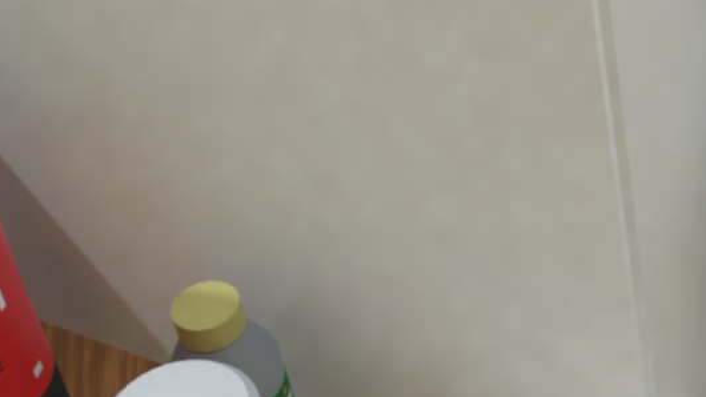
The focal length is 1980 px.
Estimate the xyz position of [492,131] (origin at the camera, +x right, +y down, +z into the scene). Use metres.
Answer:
(0.052, -0.025, 0.733)

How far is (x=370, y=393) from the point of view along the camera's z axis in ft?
2.95

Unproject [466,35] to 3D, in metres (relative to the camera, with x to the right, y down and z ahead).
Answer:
(0.041, -0.058, 0.708)

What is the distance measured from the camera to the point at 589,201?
0.73 metres

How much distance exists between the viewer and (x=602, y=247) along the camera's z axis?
2.429 ft

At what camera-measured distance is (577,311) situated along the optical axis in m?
0.77

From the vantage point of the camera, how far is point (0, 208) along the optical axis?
979 mm

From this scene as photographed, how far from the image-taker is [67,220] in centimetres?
95.1

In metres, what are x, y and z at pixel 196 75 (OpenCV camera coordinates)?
(-0.064, -0.051, 0.816)

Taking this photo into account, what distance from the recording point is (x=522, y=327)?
0.80 metres

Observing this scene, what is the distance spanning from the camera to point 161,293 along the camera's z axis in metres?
0.94

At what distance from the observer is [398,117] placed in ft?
2.49
